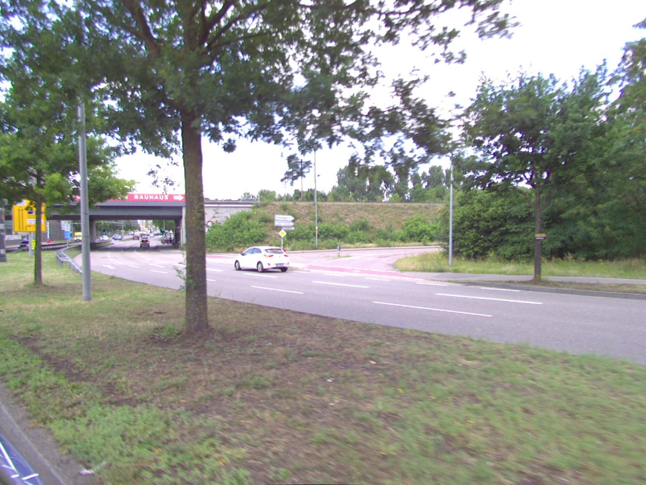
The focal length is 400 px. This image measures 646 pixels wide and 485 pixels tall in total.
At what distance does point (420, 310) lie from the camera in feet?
33.4

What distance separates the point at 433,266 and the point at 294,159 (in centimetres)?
2429

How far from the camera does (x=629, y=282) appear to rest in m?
16.0

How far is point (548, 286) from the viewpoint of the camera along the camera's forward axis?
15.3 m

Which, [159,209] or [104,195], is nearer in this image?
[104,195]

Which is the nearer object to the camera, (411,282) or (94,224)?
(411,282)

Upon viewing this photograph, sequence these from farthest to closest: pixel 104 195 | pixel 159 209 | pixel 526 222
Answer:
pixel 159 209 → pixel 526 222 → pixel 104 195

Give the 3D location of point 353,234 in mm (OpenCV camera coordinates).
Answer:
(4293, -1065, 55669)

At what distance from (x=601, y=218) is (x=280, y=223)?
3831 centimetres

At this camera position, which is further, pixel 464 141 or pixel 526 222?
pixel 526 222

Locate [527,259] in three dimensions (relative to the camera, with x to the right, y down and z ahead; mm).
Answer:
(12541, 1016, 24843)

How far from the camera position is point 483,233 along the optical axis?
93.1 ft

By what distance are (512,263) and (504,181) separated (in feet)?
35.9

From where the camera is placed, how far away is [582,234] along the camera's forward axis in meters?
22.4

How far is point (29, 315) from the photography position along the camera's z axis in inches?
330

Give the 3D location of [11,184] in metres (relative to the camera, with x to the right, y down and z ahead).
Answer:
(-10.42, -1.87, 13.33)

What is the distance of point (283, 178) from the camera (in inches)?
149

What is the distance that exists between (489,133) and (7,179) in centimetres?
1433

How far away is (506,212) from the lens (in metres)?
26.0

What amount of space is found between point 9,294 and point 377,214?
2081 inches

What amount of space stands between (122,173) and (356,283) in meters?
11.0

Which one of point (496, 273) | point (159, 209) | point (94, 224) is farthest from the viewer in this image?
point (94, 224)

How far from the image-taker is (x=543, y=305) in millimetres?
11399
